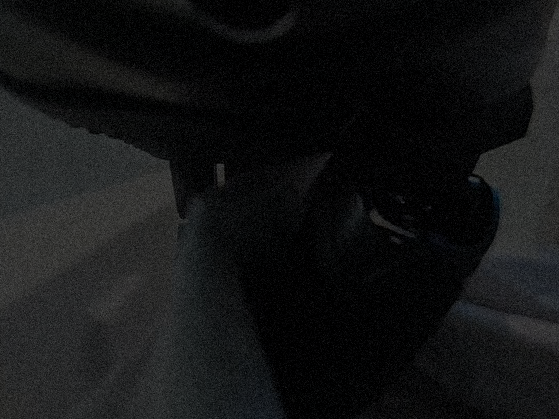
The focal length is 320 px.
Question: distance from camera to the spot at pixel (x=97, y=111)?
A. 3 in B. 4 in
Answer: A.

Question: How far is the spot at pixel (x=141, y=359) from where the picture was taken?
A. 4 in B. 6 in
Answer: A.

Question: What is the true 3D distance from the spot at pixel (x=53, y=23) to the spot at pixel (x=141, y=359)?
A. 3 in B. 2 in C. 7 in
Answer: A.

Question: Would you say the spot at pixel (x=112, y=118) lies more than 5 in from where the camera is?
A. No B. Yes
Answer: A.

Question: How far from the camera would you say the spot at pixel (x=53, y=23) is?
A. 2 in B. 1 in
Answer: A.

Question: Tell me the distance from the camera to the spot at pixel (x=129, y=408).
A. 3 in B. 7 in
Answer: A.

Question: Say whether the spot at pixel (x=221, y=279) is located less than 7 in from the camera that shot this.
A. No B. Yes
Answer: B.

